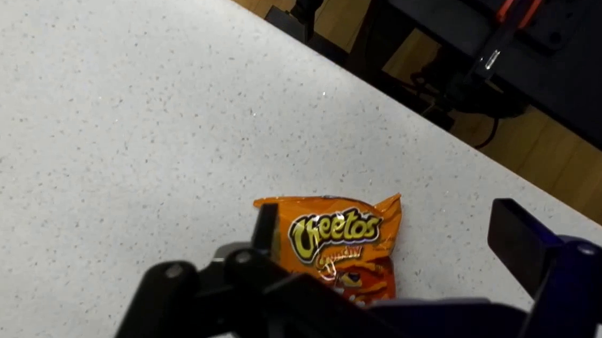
Q1. Give me the range from the camera to the snack bag. Answer in centimetres.
A1. It's about 28.7 cm away.

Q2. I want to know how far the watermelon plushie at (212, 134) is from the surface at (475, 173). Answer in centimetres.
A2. I can't spot any watermelon plushie.

